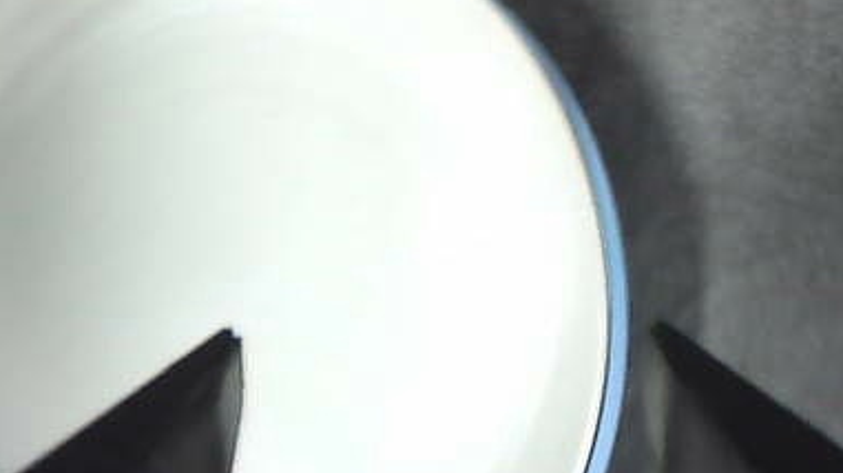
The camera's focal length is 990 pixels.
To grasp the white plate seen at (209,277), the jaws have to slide left.
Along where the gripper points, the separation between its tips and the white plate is 12.6 cm.
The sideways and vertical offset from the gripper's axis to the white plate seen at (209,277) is 6.1 cm to the left and 6.1 cm down.
